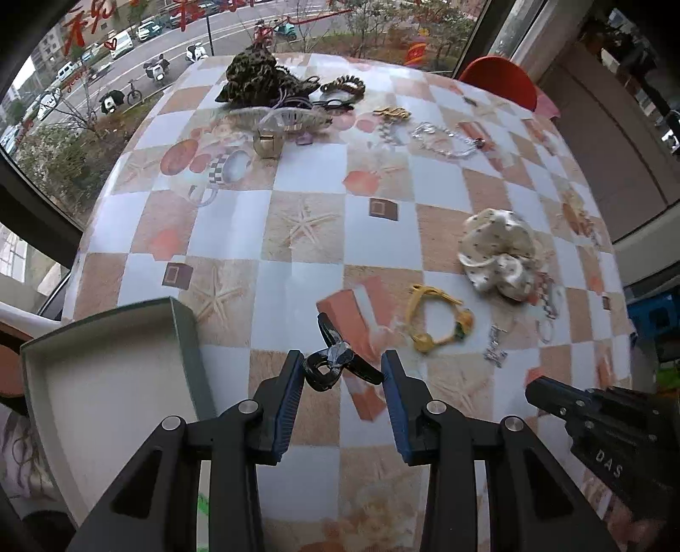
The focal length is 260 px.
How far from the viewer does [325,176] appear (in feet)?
0.717

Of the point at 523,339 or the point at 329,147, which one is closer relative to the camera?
the point at 523,339

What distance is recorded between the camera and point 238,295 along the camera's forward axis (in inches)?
7.04

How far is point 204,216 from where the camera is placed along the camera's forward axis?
0.192 meters

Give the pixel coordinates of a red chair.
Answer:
(502, 80)

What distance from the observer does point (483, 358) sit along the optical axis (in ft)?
0.619

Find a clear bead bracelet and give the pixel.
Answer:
(446, 140)

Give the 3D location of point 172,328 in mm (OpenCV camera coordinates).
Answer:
(-124, 28, 160)

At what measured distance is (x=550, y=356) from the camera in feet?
0.647

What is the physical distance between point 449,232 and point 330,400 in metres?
0.171

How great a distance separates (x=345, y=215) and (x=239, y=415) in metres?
0.173

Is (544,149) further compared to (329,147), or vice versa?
(544,149)

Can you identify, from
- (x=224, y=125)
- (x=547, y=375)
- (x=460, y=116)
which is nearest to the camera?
(x=547, y=375)

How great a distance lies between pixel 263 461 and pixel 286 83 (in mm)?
331

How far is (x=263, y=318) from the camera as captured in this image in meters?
0.177

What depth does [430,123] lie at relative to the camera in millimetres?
267

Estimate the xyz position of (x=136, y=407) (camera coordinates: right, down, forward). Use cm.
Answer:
(-15.6, 8.8, 13.6)

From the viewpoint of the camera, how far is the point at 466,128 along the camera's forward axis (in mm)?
277

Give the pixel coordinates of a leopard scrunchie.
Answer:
(259, 80)

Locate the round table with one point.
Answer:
[306,191]

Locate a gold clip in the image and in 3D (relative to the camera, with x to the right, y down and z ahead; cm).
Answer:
(267,144), at (-7.0, -13.5, 20.8)

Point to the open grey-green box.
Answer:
(106, 382)

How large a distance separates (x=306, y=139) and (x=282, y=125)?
0.031m
